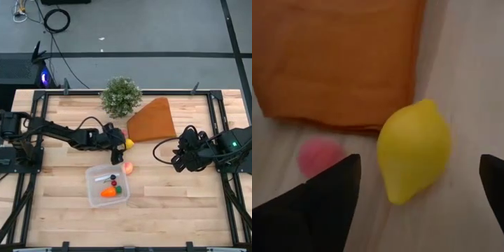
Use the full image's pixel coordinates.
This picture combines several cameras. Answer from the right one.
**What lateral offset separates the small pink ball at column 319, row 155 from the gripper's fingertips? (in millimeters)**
62 mm left

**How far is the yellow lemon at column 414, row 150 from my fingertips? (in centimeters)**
about 1.2 cm

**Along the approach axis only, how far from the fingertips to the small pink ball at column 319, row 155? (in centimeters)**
about 3.3 cm

